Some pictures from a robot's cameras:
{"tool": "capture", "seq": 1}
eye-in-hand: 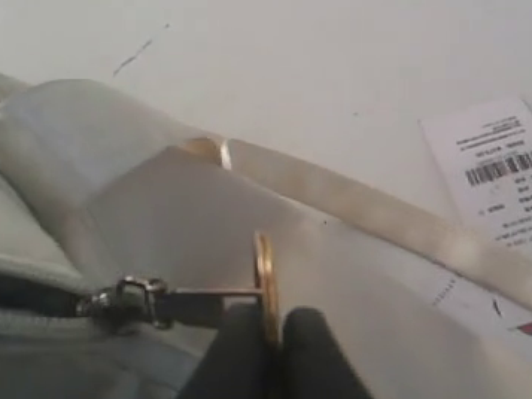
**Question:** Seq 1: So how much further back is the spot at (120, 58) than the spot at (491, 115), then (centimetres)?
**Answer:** 6.1 cm

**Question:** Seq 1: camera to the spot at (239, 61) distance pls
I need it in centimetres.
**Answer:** 39.3 cm

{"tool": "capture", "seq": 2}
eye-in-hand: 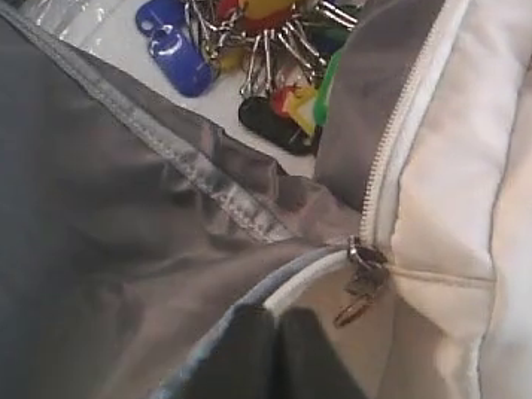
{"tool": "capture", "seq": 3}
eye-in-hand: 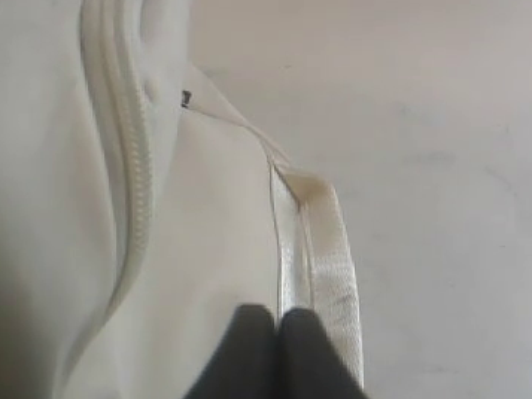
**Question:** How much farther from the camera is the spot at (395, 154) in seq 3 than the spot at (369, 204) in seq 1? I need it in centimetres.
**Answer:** 8.3 cm

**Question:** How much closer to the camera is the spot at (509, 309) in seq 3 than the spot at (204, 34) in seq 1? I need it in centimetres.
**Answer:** 8.8 cm

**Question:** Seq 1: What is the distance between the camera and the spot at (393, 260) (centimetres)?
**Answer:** 31.6 cm

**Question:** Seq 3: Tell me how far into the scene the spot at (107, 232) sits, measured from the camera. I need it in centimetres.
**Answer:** 13.6 cm

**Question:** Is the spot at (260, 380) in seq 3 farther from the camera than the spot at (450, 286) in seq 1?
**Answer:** Nope

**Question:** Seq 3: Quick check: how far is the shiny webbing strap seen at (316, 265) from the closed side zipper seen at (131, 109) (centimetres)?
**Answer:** 16.5 cm

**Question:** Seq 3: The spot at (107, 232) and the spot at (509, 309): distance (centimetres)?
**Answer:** 23.0 cm

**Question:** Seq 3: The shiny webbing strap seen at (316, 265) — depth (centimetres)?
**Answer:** 29.8 cm

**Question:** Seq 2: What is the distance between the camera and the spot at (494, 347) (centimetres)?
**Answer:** 21.7 cm

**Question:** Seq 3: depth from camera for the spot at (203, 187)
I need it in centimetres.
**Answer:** 33.9 cm

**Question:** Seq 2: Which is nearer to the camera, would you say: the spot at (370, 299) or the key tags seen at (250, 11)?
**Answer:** The spot at (370, 299)

